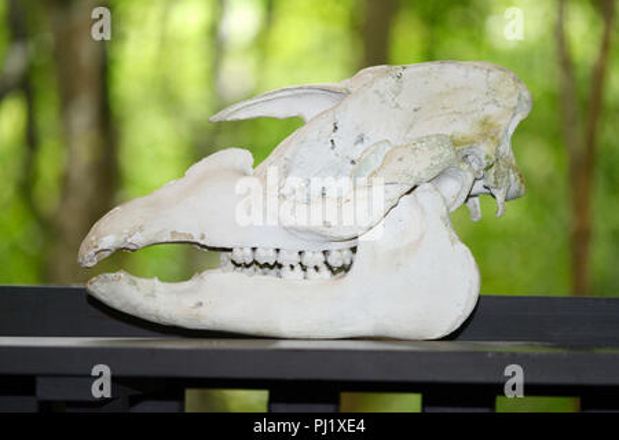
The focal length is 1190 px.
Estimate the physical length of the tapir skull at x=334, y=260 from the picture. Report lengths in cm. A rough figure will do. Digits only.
42
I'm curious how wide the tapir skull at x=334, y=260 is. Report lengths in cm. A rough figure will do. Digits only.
24
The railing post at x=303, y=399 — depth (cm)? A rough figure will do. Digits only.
118
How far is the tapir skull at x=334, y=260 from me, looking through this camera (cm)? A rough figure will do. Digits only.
109
